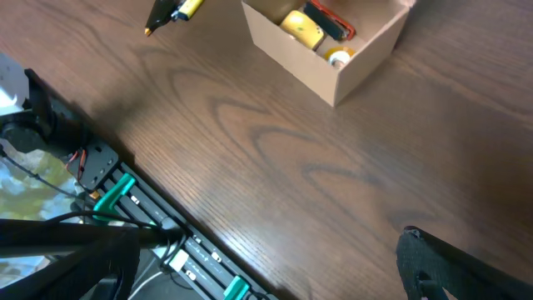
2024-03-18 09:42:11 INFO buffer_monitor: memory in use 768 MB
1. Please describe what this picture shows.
A brown wood-grain table holds an open box with small items in it, with black gripper parts at the lower edges and some robot hardware and cables at the left.
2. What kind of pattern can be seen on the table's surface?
The table has a brown wood grain pattern with curved, wavy lines.
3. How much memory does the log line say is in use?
The log line says 768 MB of memory is in use.
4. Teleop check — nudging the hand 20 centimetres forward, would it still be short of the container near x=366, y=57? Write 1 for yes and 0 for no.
1
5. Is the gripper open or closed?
It is open.
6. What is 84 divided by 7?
84 divided by 7 is 12.
